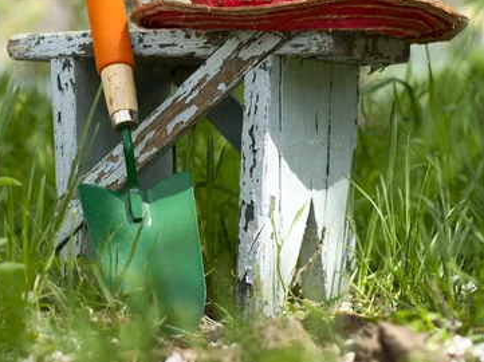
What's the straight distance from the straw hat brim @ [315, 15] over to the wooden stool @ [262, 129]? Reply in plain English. Straight-line distance, the straw hat brim @ [315, 15] to the wooden stool @ [262, 129]: 5 inches.
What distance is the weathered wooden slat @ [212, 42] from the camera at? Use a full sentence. The depth of the weathered wooden slat @ [212, 42] is 47 inches.
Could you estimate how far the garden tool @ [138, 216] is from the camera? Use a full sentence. In camera coordinates, the garden tool @ [138, 216] has a depth of 47 inches.
